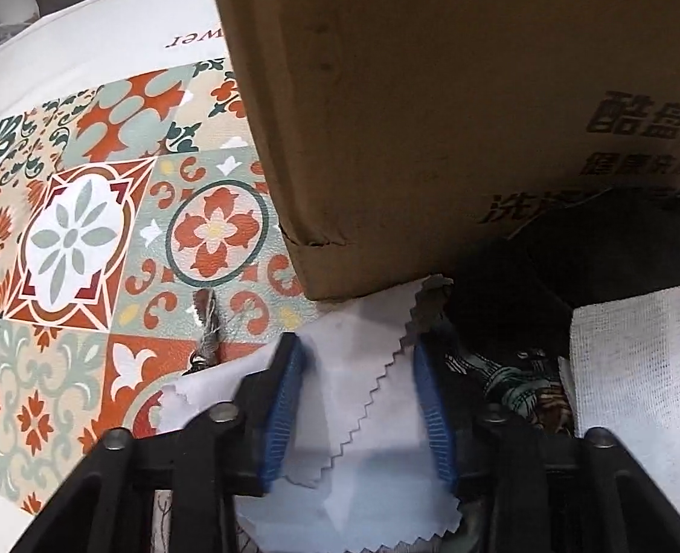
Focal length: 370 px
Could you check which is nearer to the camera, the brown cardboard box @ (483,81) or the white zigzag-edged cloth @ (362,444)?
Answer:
Should be the brown cardboard box.
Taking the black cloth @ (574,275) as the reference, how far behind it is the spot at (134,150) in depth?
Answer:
I'd say 98 millimeters.
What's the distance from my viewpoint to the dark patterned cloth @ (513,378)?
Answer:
Looks like 96 millimeters.
